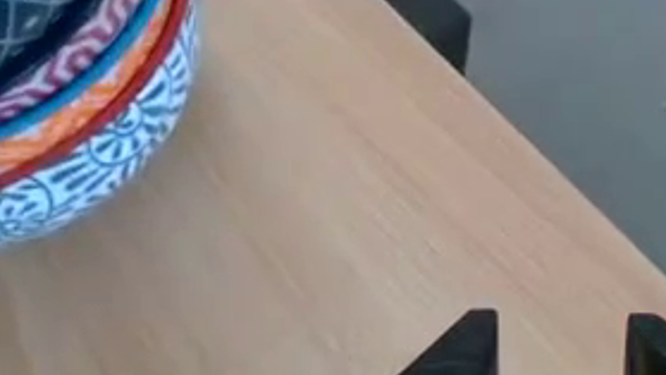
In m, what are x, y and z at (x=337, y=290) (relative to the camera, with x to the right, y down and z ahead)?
(0.002, 0.024, 0.182)

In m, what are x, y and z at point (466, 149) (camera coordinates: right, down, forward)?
(0.035, -0.010, 0.196)

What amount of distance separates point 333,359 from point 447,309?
0.028m

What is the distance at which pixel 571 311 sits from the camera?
0.172 meters

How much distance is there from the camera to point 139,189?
0.199 meters

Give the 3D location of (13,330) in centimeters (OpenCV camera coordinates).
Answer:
(-6.9, 3.2, 18.5)

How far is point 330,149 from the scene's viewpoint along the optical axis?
0.199 metres

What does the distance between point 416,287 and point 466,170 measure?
3.4cm

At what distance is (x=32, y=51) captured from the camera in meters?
0.141

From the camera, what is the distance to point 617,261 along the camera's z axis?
0.177 m

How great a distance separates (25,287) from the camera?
19.0 centimetres

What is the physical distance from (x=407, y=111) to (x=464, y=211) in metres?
0.032

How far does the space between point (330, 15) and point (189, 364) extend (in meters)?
0.100

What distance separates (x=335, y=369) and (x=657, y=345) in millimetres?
98

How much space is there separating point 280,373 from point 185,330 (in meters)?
0.024

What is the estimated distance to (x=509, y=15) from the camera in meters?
1.415

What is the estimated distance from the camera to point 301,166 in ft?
0.650

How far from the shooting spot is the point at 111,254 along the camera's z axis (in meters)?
0.192
